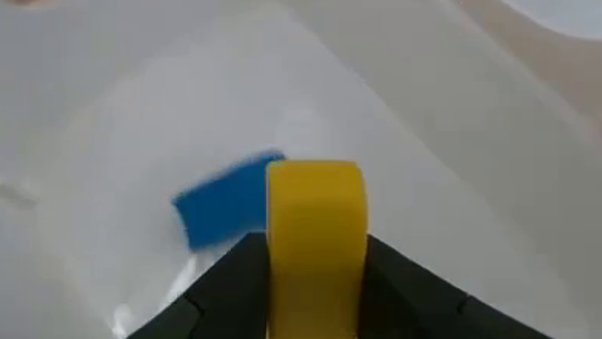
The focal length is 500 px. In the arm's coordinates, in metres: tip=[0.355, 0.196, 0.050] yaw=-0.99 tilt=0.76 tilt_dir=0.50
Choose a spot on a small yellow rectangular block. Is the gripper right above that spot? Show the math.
Small yellow rectangular block: at (316, 190)
Spot straight below the gripper: (312, 254)
Offset right in the picture ≈ -0.003 m
Offset up in the picture ≈ 0.006 m
Picture right, in the arm's axes = (cos(yaw), sin(yaw)) = (cos(-0.99), sin(-0.99)) = (0.549, -0.836)
Picture up, in the arm's axes = (-sin(yaw), cos(yaw)) = (0.836, 0.549)
Move = offset right × picture right + offset up × picture up = -0.003 × (0.549, -0.836) + 0.006 × (0.836, 0.549) = (0.003, 0.006) m
Goal = tip + move = (0.355, 0.196) + (0.003, 0.006) = (0.358, 0.202) m
Length of the move = √(0.003² + 0.006²) = 0.007 m
Lined up (within 0.02 m)? 0.007 < 0.02, so yes
